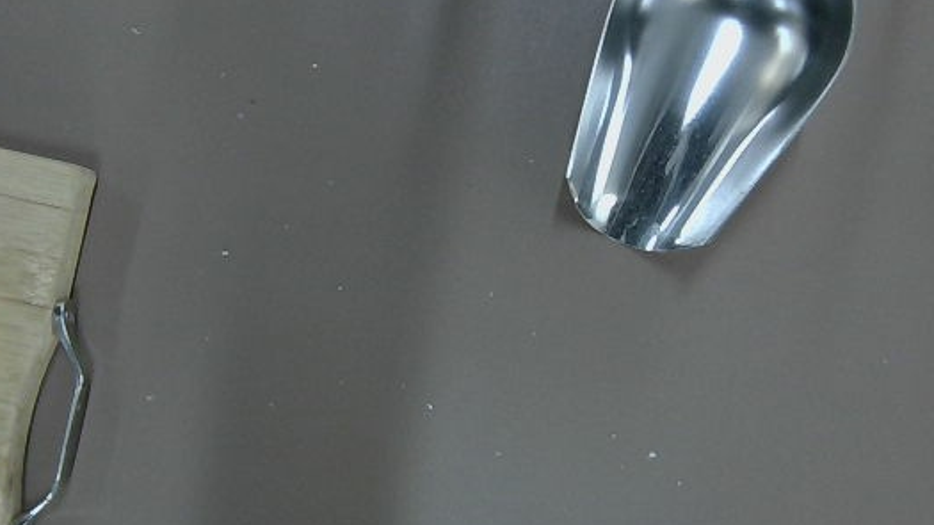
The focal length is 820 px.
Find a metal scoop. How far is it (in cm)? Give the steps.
Pixel: (726, 34)
Edges: (608, 15), (827, 88)
Apparent size = sqrt((827 - 608)**2 + (88 - 15)**2) = 231 px
Physical size ~ 9.5 cm
Depth = focal length * physical size / apparent size = 820 * 9.5 / 231 = 33.7 cm
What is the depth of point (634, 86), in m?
0.348
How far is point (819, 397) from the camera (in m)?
0.370
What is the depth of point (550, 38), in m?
0.377
